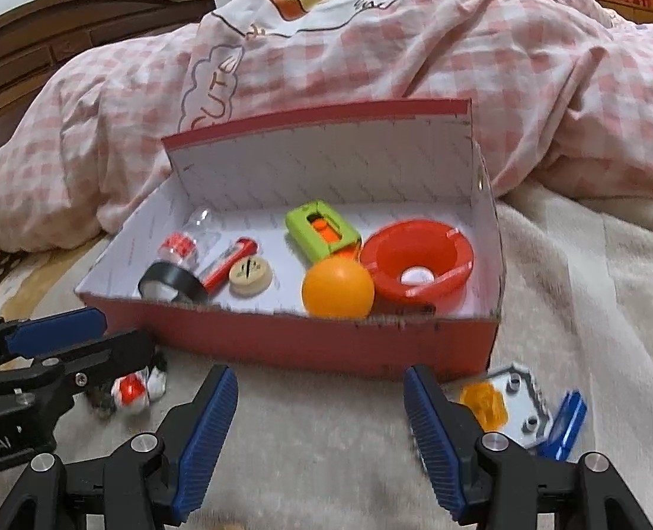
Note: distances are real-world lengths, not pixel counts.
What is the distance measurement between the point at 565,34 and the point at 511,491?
34.8cm

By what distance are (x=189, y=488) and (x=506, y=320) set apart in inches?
7.59

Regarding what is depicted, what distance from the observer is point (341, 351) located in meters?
0.18

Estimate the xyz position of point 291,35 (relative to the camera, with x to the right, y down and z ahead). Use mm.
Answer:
(-33, -223, 302)

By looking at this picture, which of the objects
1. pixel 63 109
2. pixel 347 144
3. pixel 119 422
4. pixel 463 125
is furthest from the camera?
pixel 63 109

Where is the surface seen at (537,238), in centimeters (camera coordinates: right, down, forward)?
(14.4, -1.9, 22.0)

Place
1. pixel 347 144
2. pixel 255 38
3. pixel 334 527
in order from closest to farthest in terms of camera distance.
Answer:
pixel 334 527
pixel 347 144
pixel 255 38

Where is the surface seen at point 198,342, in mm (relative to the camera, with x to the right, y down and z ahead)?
(-79, 47, 210)

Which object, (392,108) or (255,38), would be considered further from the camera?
(255,38)

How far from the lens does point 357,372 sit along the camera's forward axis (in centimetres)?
18.7

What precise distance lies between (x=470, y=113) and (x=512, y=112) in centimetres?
4.6

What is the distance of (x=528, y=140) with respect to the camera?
235 millimetres

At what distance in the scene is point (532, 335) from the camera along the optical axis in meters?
0.18

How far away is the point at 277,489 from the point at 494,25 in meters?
0.36

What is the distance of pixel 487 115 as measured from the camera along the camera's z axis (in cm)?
24.6

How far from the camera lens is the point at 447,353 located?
159 mm

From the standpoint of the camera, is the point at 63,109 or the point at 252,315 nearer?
the point at 252,315

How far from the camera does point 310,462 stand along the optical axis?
15.8 centimetres

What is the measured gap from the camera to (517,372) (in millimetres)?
163

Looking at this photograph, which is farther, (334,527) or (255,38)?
(255,38)

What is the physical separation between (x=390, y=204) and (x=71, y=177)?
387mm

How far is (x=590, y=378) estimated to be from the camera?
14.9 cm

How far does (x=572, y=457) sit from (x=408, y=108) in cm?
24.0
